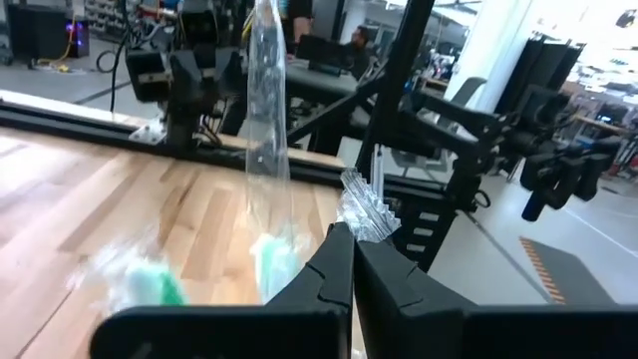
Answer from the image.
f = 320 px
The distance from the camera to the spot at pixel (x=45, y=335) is 0.259 m.
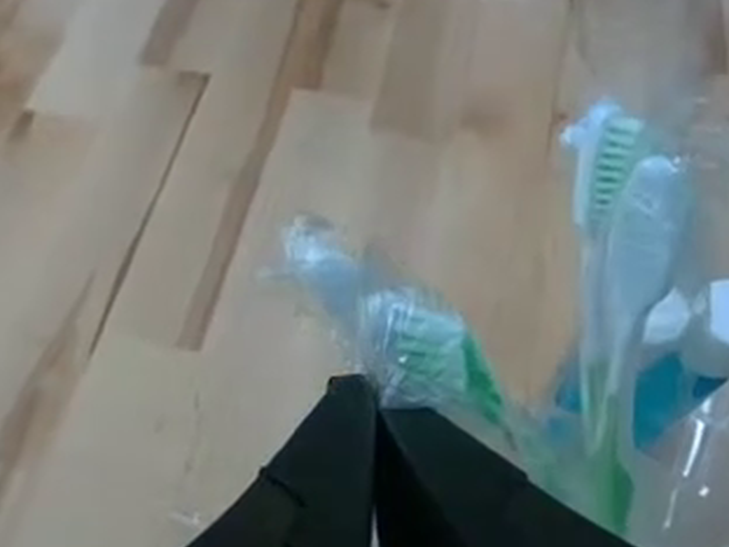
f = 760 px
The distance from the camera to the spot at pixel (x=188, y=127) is 0.374 m.
